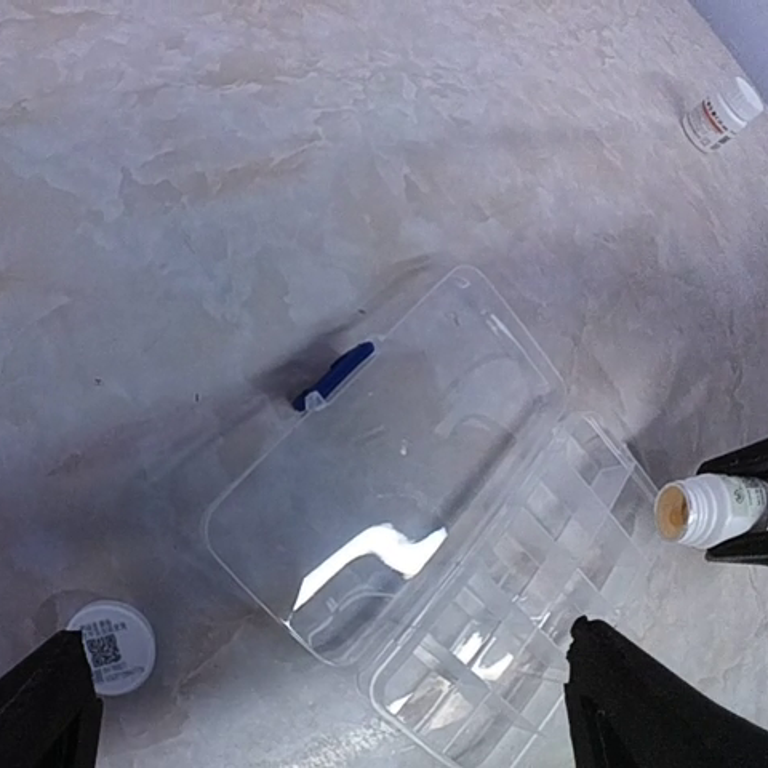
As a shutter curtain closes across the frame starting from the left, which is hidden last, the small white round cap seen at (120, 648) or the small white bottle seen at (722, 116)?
the small white bottle
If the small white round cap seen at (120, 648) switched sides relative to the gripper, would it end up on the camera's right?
yes
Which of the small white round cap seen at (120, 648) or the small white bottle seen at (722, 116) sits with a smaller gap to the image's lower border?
the small white round cap
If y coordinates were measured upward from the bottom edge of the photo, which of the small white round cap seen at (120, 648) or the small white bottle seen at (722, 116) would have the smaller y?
the small white round cap
